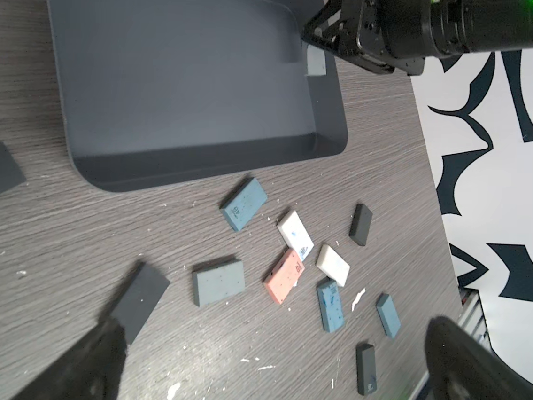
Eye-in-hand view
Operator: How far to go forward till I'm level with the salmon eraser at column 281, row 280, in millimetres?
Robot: 163 millimetres
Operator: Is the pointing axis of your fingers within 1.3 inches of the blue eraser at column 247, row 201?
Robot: no
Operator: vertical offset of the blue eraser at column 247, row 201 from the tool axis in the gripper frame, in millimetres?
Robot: 78 millimetres down
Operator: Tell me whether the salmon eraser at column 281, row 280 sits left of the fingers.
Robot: no
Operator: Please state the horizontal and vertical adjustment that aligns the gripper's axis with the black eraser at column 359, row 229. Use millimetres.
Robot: 117 millimetres right, then 171 millimetres down
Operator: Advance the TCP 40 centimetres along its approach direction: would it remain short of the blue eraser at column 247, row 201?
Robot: no
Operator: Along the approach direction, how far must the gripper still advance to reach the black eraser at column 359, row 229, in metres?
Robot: 0.261 metres
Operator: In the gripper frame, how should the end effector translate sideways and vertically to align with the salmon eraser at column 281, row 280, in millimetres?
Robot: 12 millimetres right, then 150 millimetres down
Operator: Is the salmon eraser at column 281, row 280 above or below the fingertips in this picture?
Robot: above
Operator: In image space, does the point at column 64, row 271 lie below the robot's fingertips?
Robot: no
